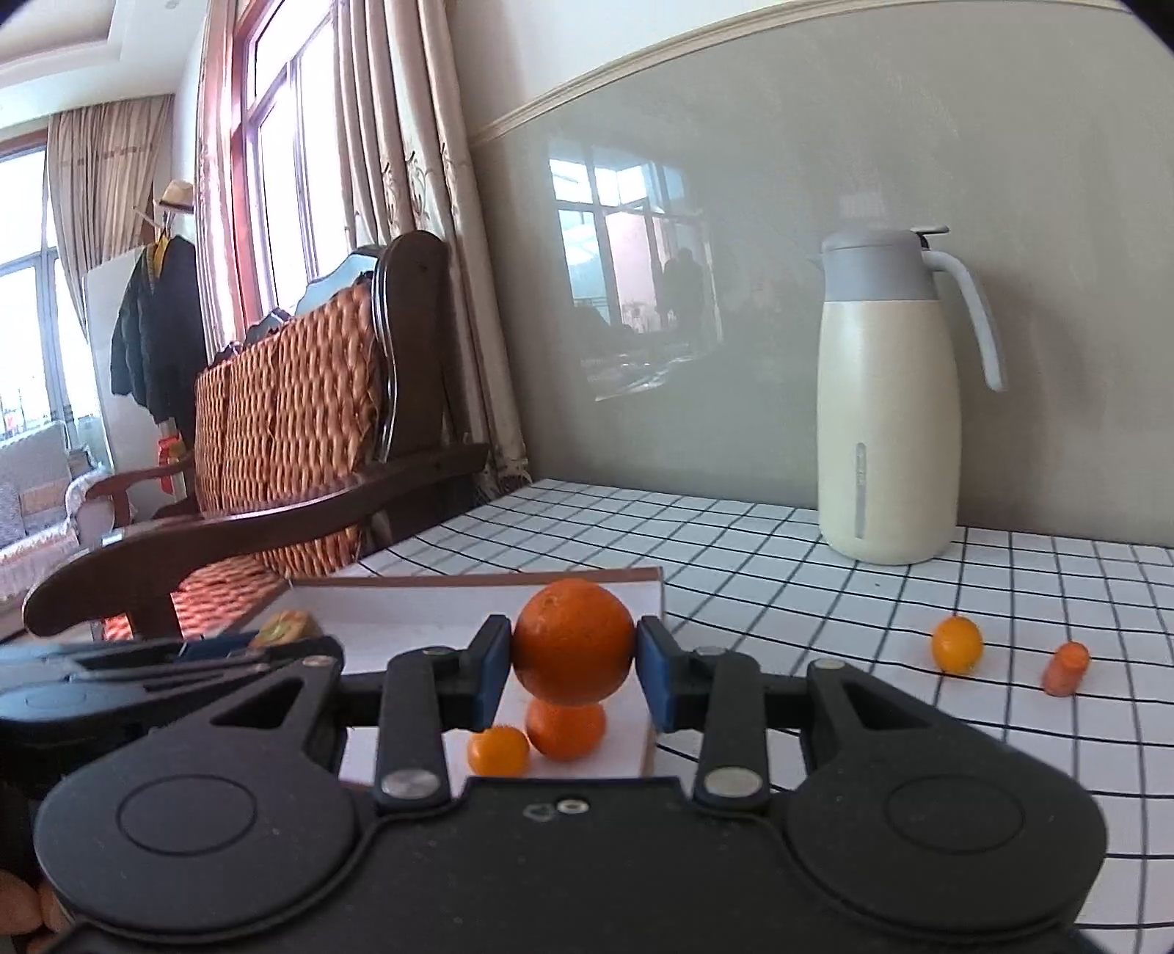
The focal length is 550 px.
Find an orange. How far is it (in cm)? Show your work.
Pixel: (572, 647)
Edges: (515, 625), (631, 660)
Apparent size = sqrt((631 - 515)**2 + (660 - 625)**2) = 121 px
Real size ~ 3.0 cm
Depth = focal length * real size / apparent size = 550 * 3.0 / 121 = 13.6 cm
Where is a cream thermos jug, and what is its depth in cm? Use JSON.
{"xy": [890, 419], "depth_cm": 36.9}
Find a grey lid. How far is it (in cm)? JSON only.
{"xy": [866, 263], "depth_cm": 34.7}
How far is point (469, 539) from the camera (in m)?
0.620
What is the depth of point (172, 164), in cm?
228.7
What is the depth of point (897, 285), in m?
0.340
